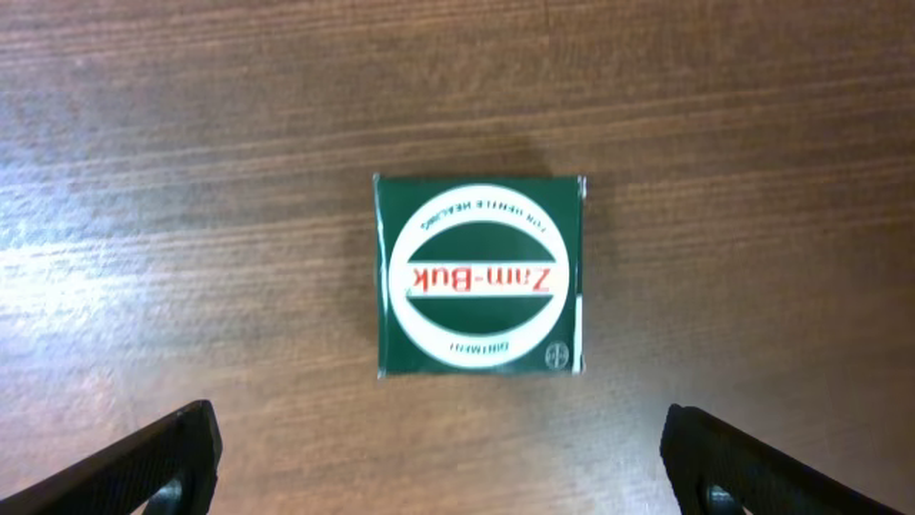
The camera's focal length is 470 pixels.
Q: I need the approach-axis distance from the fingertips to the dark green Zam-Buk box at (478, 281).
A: 0.056 m
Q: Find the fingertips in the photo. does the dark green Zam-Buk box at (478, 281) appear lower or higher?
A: higher
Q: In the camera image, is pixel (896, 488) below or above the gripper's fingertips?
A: below
